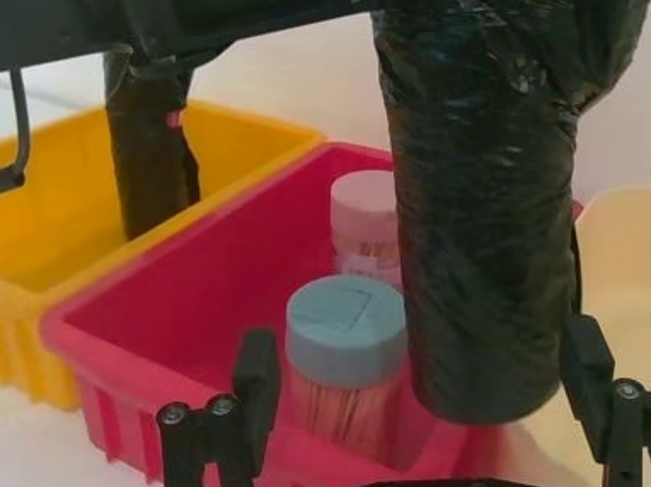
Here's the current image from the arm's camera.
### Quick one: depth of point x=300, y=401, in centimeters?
27.7 cm

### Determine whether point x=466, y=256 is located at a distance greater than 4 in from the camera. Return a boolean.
true

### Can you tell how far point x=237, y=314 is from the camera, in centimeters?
40.3 cm

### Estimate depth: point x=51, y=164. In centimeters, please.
48.6 cm

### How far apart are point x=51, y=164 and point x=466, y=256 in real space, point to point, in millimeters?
398 mm

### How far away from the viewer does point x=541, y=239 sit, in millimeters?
160 mm

